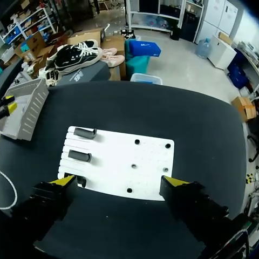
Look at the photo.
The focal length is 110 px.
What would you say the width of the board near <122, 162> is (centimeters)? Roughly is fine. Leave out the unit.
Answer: 16
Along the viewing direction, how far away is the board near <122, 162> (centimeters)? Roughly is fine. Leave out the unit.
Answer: 27
